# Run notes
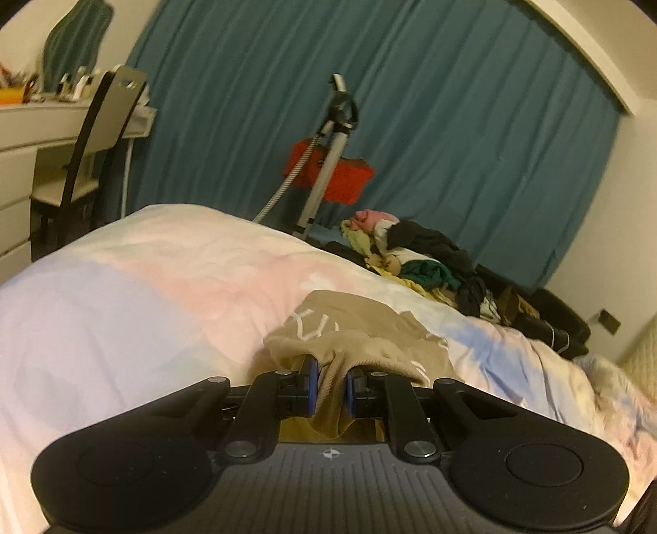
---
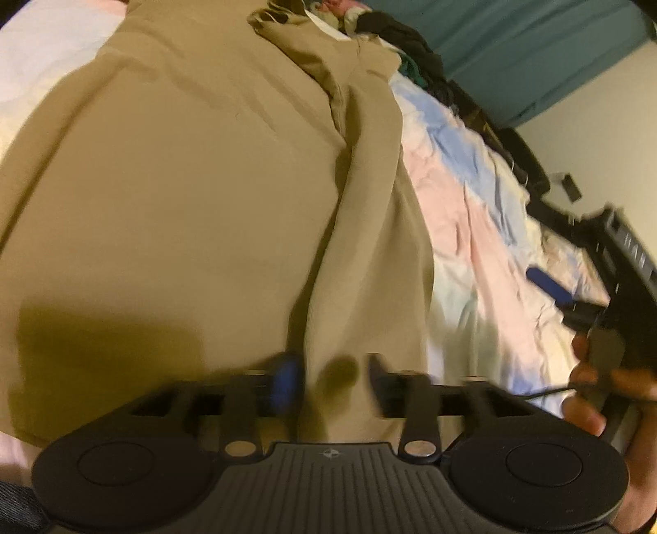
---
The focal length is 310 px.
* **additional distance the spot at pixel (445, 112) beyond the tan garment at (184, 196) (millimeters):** 419
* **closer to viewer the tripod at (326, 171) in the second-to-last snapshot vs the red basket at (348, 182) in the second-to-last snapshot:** tripod
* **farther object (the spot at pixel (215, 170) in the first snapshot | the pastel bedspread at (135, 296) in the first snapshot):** spot at pixel (215, 170) in the first snapshot
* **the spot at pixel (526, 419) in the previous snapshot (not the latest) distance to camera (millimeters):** 62
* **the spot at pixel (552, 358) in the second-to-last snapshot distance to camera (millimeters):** 704
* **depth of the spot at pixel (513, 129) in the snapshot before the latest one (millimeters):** 1449
